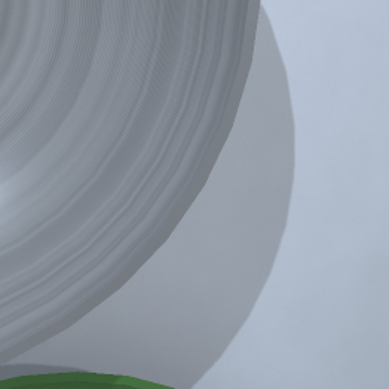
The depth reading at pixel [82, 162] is 17.9 cm.
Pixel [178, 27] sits 17.0 cm from the camera.
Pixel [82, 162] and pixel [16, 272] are 3.3 cm apart.
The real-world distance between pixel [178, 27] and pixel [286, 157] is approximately 7.0 cm.
